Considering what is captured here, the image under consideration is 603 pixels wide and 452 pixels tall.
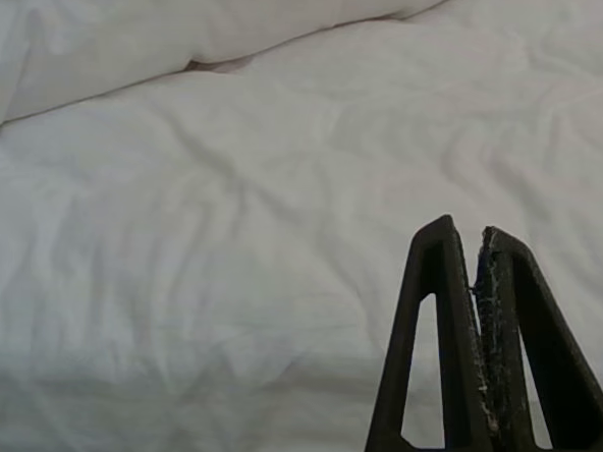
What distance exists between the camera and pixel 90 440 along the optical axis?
0.410 m

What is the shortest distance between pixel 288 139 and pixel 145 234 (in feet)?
0.427

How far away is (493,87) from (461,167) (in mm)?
125

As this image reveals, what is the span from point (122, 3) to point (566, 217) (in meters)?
0.382

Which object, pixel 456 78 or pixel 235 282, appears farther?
pixel 456 78

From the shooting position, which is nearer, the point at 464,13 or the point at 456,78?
the point at 456,78

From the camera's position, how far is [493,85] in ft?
1.737

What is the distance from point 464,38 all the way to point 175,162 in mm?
302

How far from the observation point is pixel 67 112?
0.565 meters

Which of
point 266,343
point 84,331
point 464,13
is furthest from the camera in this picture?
point 464,13

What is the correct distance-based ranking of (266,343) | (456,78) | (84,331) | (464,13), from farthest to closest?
1. (464,13)
2. (456,78)
3. (84,331)
4. (266,343)

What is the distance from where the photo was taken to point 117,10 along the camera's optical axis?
55.9cm

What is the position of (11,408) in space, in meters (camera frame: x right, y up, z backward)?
(-0.167, -0.108, -0.416)

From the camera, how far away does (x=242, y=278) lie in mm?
389

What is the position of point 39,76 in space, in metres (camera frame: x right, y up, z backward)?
(-0.192, 0.110, -0.547)

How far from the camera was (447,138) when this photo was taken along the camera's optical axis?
1.531 feet

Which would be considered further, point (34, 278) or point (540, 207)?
point (34, 278)

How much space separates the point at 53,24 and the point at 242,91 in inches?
5.59

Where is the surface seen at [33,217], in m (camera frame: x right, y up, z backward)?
(-0.170, 0.004, -0.468)

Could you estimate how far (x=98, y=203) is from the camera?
0.468 metres

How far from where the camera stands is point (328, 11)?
0.628m

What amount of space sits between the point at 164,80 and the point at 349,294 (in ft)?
1.004

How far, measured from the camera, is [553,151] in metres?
0.435
